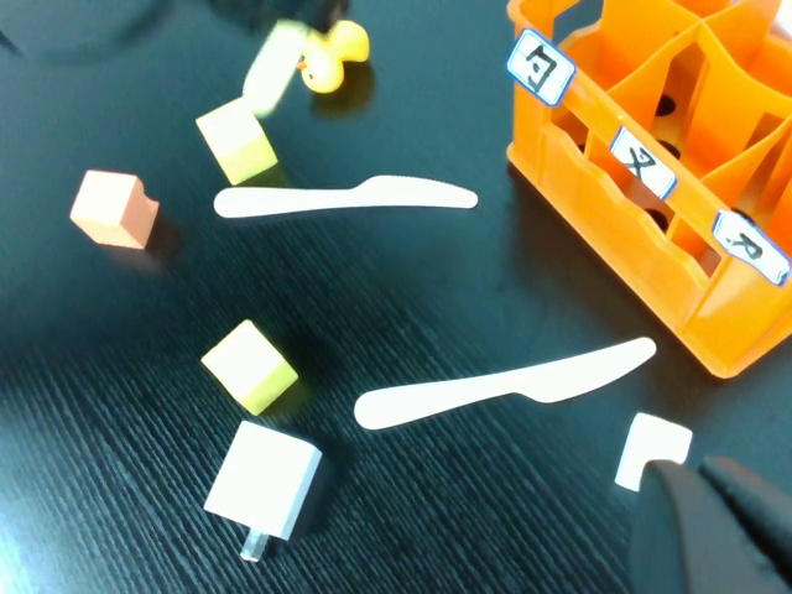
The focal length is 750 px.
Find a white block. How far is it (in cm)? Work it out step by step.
Pixel: (260, 489)
Edge pixels: (245, 525), (282, 433)
Apparent span = √((282 − 245)² + (525 − 433)²) = 99 px
Actual span ≈ 5.1 cm
Distance = focal length × actual span / apparent span = 750 × 5.1 / 99 = 38.6 cm
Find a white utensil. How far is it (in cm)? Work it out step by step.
Pixel: (551, 383)
Edge pixels: (356, 418), (645, 360)
Apparent span = √((645 − 356)² + (418 − 360)²) = 295 px
Actual span ≈ 16.7 cm
Distance = focal length × actual span / apparent span = 750 × 16.7 / 295 = 42.5 cm
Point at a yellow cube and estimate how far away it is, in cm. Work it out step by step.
Pixel: (251, 370)
Edge pixels: (224, 339), (276, 397)
Apparent span = √((276 − 224)² + (397 − 339)²) = 78 px
Actual span ≈ 4.5 cm
Distance = focal length × actual span / apparent span = 750 × 4.5 / 78 = 43.3 cm
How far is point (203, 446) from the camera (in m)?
0.435
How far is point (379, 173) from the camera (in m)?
0.498
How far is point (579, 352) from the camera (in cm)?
43.3
